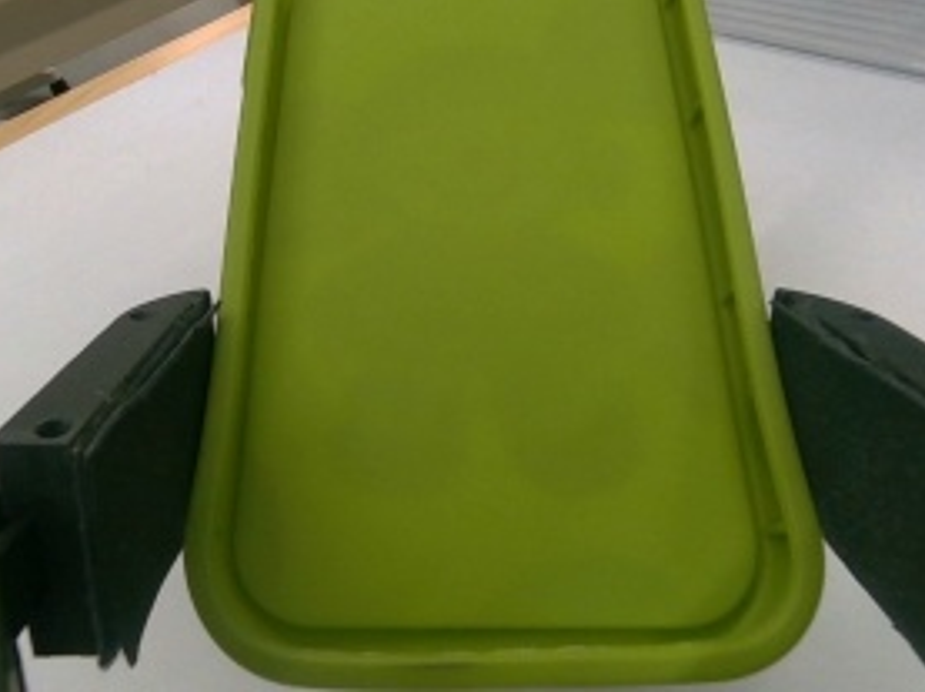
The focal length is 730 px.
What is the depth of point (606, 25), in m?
0.118
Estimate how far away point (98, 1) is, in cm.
133.9
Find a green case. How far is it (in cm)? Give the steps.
Position in the image: (502, 496)
Edges: (225, 287), (759, 287)
Size in pixels = 759 - 225 = 534 px
Real size ≈ 6.7 cm
Distance = focal length * real size / size in pixels = 730 * 6.7 / 534 = 9.2 cm
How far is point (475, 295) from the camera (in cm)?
9.6
